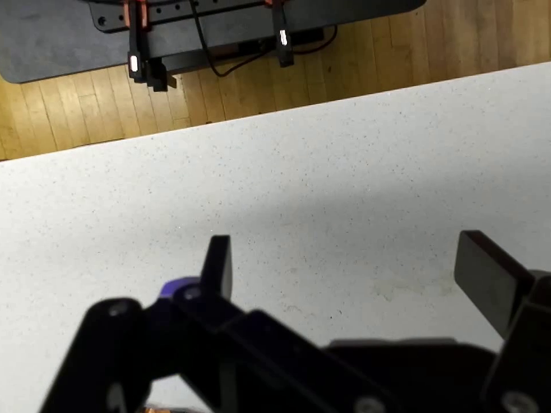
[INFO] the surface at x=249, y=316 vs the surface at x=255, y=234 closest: the surface at x=249, y=316
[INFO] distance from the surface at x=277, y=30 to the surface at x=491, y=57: 41.9 inches
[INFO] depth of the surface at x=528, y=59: 53.4 inches
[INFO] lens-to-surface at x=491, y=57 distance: 53.2 inches
